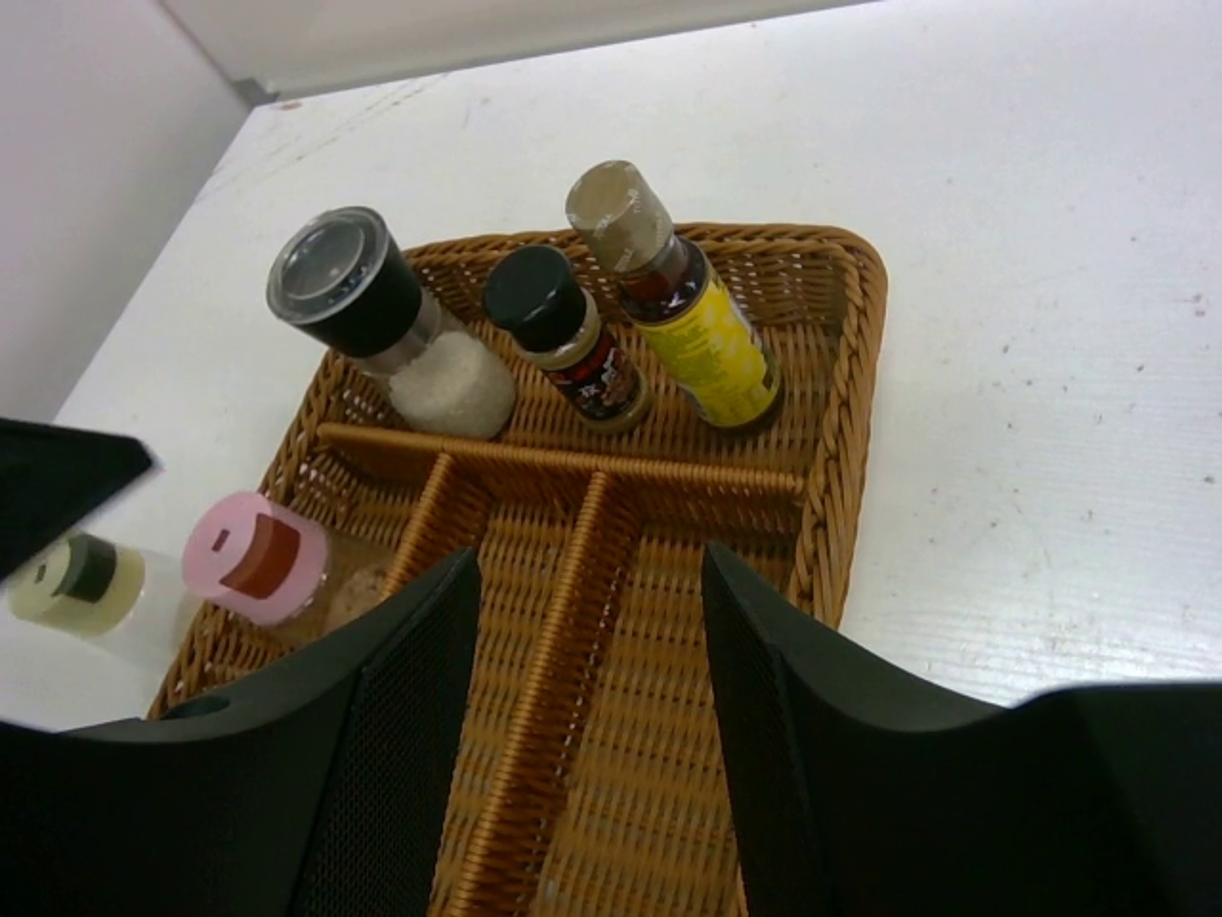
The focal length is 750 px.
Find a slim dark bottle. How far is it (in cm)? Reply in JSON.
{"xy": [684, 314], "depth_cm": 27.7}
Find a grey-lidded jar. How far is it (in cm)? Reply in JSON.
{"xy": [346, 287], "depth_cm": 31.4}
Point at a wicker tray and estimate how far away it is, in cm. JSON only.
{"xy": [587, 801], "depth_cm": 30.9}
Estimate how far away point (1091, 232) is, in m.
0.353
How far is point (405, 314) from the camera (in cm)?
33.8
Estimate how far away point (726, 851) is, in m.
0.281
